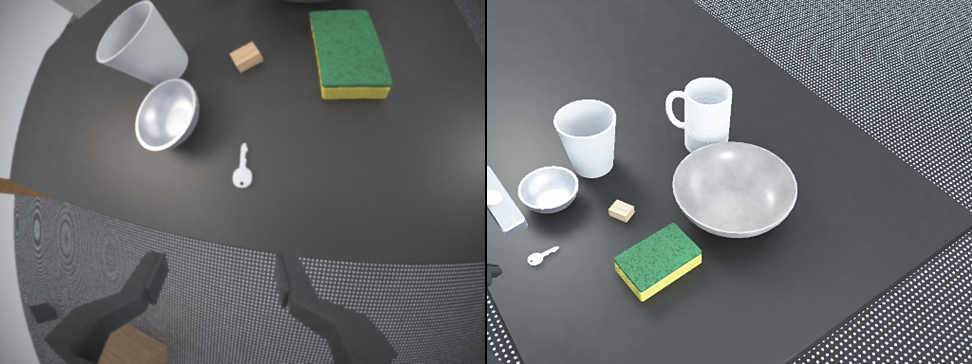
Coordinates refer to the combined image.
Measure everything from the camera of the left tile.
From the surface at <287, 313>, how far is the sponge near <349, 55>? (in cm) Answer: ~95.4 cm.
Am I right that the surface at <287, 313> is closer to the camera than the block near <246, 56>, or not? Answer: No.
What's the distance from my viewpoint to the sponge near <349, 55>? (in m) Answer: ~0.163 m.
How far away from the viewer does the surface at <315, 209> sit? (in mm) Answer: ~189 mm.
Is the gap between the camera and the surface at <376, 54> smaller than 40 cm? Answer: Yes.
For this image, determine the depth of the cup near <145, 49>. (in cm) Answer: ~18.9 cm.
